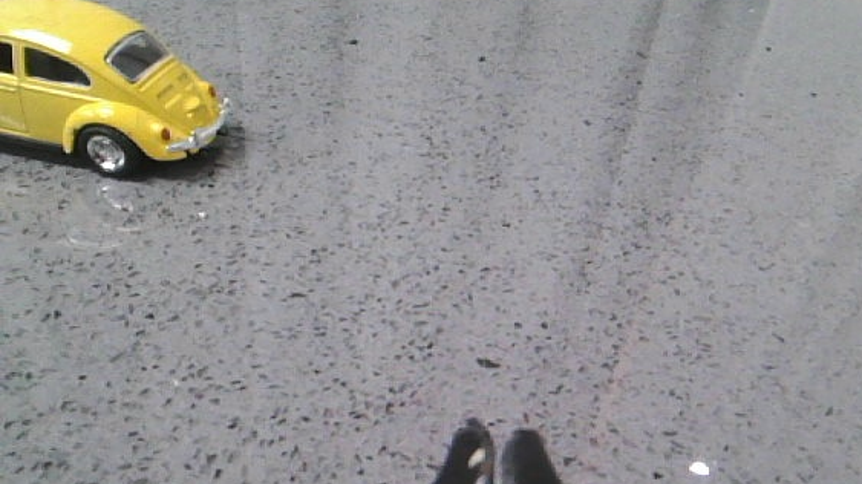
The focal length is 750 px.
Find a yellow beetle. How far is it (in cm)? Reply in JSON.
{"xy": [94, 88], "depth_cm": 23.9}
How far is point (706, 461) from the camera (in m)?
0.196
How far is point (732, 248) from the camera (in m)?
0.286
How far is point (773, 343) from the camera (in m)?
0.243
